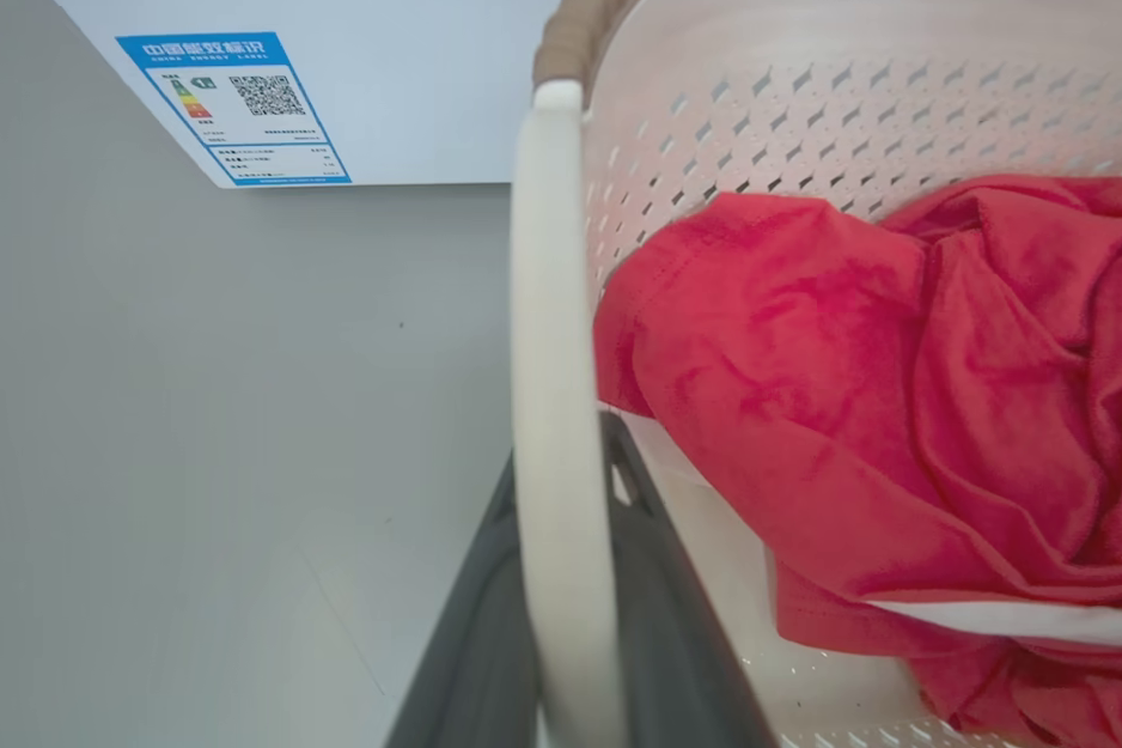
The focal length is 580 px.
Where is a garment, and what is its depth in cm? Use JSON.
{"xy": [988, 388], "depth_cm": 18.7}
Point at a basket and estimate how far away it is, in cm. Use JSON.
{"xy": [845, 65], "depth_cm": 16.3}
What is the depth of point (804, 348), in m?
0.21
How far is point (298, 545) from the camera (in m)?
0.22
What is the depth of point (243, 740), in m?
0.20
